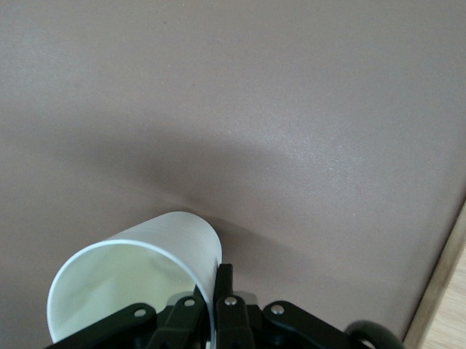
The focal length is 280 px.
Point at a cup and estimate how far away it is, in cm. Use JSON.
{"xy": [154, 261], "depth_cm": 19.5}
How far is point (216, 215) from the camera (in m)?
0.206
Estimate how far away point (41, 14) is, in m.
0.201
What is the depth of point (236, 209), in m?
0.205
